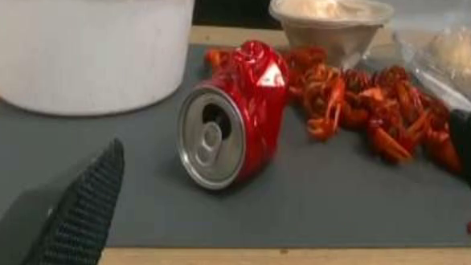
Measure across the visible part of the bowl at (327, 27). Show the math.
Real span ~ 12.7 cm
Opposite edges: (270, 14), (373, 38)
Apparent span = sqrt((373 - 270)**2 + (38 - 14)**2) = 106 px
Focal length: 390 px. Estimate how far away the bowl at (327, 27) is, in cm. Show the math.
Depth = focal length * real span / apparent span = 390 * 12.7 / 106 = 46.7 cm
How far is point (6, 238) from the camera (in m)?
0.077
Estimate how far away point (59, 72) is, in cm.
32.0
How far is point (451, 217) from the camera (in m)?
0.268
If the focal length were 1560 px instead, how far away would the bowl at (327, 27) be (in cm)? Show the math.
Depth = focal length * real span / apparent span = 1560 * 12.7 / 106 = 186.9 cm
